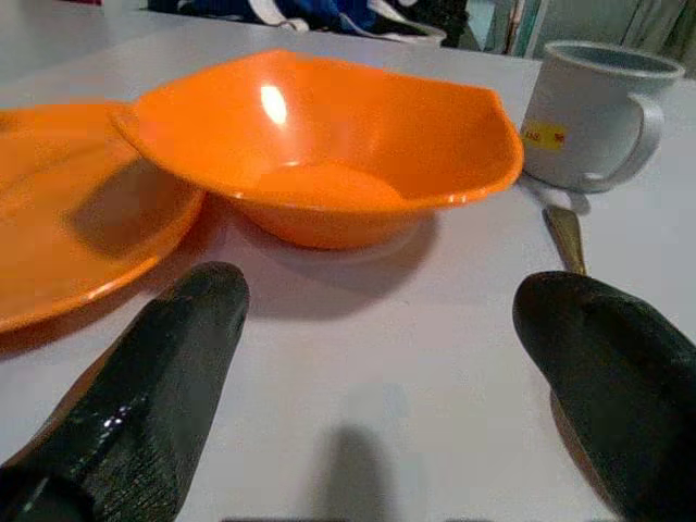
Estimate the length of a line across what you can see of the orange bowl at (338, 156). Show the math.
Actual size ≈ 16.0 cm
Opposite edges: (114, 113), (504, 188)
Size in pixels = √((504 - 114)² + (188 - 113)²) = 397 px
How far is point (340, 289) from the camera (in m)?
0.192
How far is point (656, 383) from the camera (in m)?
0.062
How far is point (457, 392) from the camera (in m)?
0.153
